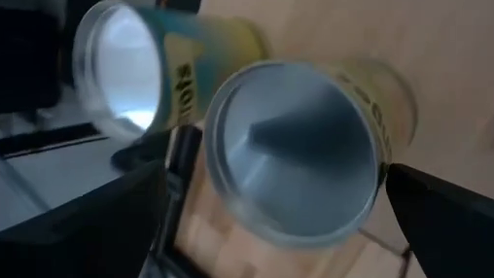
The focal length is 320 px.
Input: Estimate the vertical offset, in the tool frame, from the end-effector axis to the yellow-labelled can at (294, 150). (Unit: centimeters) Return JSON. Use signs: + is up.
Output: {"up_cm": 1.2}
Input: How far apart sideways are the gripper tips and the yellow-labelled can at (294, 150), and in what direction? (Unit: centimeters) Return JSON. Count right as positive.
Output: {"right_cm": 0.3}
